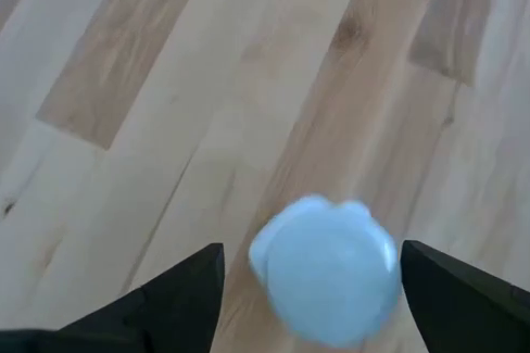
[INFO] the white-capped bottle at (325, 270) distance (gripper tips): 9 millimeters.
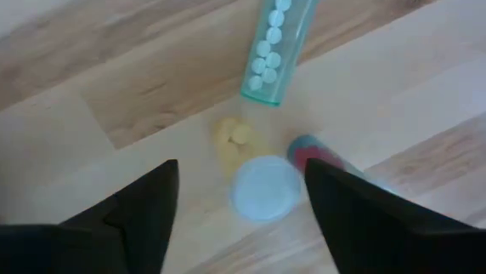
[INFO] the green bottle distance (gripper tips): 67 millimeters.
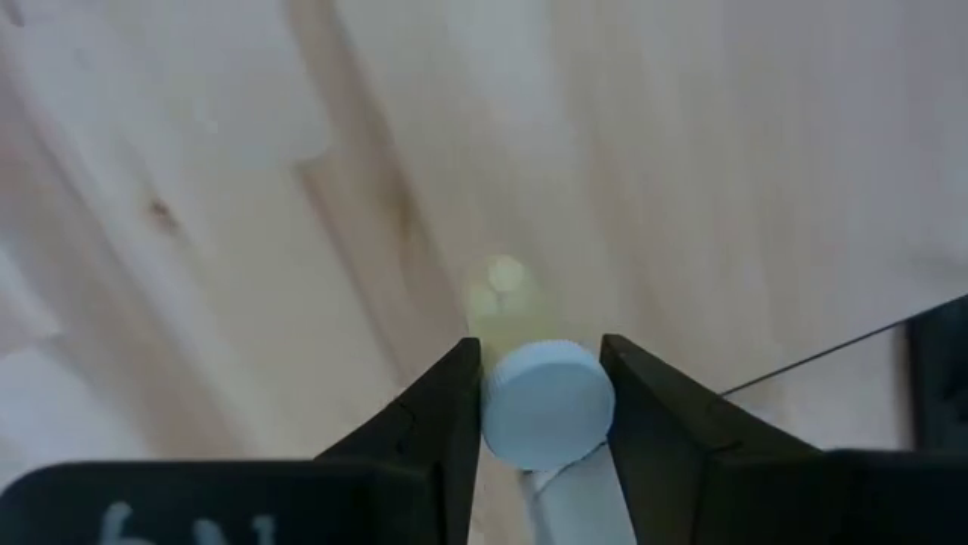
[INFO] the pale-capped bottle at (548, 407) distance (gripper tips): 19 millimeters.
